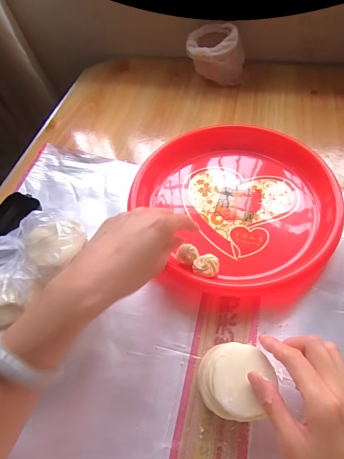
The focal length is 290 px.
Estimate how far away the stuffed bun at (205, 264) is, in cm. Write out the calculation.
Edge pixels: (191, 266), (219, 266)
Actual size ≈ 3.6 cm
Size in the image = 219 − 191 = 28 px
Depth = focal length × actual size ÷ size in the image = 290 × 3.6 ÷ 28 = 37.3 cm
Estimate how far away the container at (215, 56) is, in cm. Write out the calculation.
Edge pixels: (222, 22), (222, 86)
Actual size ≈ 13.1 cm
Size in the image = 86 − 22 = 64 px
Depth = focal length × actual size ÷ size in the image = 290 × 13.1 ÷ 64 = 59.4 cm
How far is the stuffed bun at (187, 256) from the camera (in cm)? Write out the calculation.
Edge pixels: (194, 245), (179, 263)
Actual size ≈ 2.9 cm
Size in the image = √((194 − 179)² + (263 − 245)²) = 23 px
Depth = focal length × actual size ÷ size in the image = 290 × 2.9 ÷ 23 = 36.6 cm
